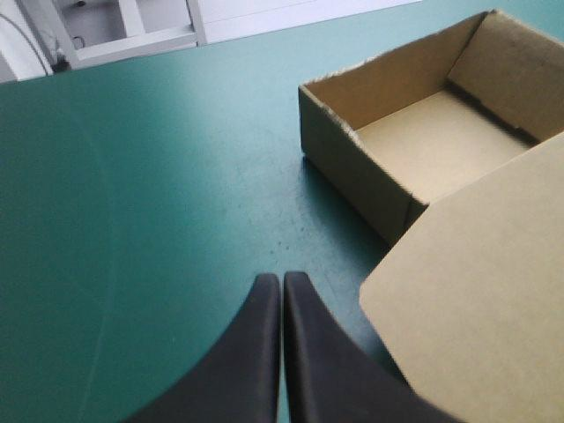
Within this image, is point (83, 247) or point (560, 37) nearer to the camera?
point (83, 247)

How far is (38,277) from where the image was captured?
44.0 centimetres

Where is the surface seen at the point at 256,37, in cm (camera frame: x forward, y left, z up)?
(74.5, 3.7, 26.0)

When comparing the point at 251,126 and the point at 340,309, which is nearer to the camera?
the point at 340,309

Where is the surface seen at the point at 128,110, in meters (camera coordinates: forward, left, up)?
(0.620, 0.212, 0.112)

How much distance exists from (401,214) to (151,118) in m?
0.38

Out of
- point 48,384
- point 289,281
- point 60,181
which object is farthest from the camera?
point 60,181

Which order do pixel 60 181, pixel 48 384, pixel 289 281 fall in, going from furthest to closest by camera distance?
pixel 60 181 → pixel 48 384 → pixel 289 281

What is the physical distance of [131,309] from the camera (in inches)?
16.19

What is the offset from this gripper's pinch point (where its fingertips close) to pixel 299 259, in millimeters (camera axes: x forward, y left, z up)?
(322, -20, -39)

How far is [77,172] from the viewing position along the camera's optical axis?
1.770 feet

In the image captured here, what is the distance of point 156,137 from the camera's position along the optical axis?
1.897ft

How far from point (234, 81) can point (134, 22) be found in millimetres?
1968

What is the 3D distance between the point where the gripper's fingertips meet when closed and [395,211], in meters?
0.29

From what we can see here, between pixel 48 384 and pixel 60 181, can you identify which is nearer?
pixel 48 384

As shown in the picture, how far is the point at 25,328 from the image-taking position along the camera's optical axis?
402mm

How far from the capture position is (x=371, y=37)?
729mm

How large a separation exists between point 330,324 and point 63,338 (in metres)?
0.38

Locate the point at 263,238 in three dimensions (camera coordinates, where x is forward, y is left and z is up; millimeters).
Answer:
(462, 16, -52)

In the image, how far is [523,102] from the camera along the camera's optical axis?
0.52m

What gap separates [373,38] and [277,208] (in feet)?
1.29

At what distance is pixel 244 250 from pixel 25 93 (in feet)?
1.47

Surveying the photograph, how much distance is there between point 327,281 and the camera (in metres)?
0.42

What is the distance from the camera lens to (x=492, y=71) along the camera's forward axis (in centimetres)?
54.3

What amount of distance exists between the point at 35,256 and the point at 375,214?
1.158 ft

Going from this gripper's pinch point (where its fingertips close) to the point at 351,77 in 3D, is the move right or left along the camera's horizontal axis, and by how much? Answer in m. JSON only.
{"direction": "right", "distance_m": 0.079}

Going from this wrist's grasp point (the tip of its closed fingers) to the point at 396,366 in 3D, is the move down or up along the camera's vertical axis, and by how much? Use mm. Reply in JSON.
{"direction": "down", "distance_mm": 116}
